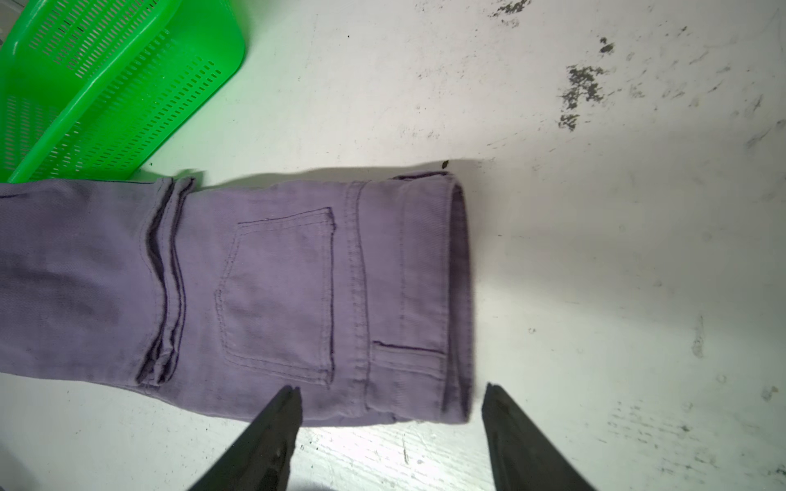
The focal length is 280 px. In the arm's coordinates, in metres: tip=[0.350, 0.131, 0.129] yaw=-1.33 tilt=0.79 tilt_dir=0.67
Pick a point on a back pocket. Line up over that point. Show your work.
Back pocket: at (280, 289)
Spot straight below the gripper: (445, 357)
Gap right in the image ≈ -0.131 m
Gap up in the image ≈ 0.045 m
Image right, in the arm's axes = (cos(yaw), sin(yaw)) = (cos(-1.33), sin(-1.33)) = (0.238, -0.971)
Image up, in the arm's axes = (-sin(yaw), cos(yaw)) = (0.971, 0.238)
Move = gap right × image right + gap up × image up = -0.131 × (0.238, -0.971) + 0.045 × (0.971, 0.238) = (0.013, 0.138) m
New position = tip + move = (0.350, 0.131) + (0.013, 0.138) = (0.363, 0.269) m
Length of the move = √(0.013² + 0.138²) = 0.139 m
Lined up to begin with (within 0.02 m)? 0.139 ≥ 0.02, so no
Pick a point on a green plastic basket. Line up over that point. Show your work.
Green plastic basket: at (105, 85)
Spot straight below the gripper: (445, 357)
Gap right in the image ≈ -0.297 m
Gap up in the image ≈ 0.227 m
Image right, in the arm's axes = (cos(yaw), sin(yaw)) = (cos(-1.33), sin(-1.33)) = (0.238, -0.971)
Image up, in the arm's axes = (-sin(yaw), cos(yaw)) = (0.971, 0.238)
Move = gap right × image right + gap up × image up = -0.297 × (0.238, -0.971) + 0.227 × (0.971, 0.238) = (0.150, 0.342) m
New position = tip + move = (0.350, 0.131) + (0.150, 0.342) = (0.500, 0.473) m
Length of the move = √(0.150² + 0.342²) = 0.373 m
Lined up to begin with (within 0.02 m)? 0.373 ≥ 0.02, so no
